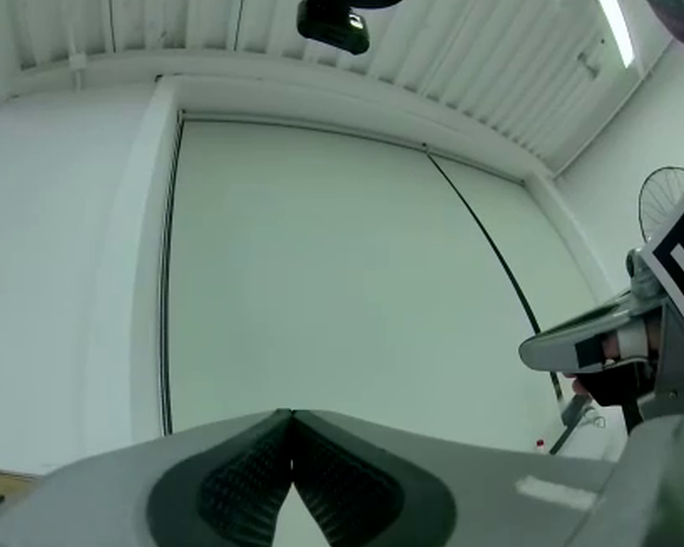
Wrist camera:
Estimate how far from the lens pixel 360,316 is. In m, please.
That's 0.856 m.
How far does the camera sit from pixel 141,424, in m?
That's 0.328 m.
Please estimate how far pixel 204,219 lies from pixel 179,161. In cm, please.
Roughly 39.3 cm in a straight line.
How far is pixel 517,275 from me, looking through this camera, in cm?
Pixel 517,275 sits about 148.8 cm away.
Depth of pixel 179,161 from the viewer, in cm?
About 92.2 cm.
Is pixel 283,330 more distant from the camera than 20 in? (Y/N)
Y
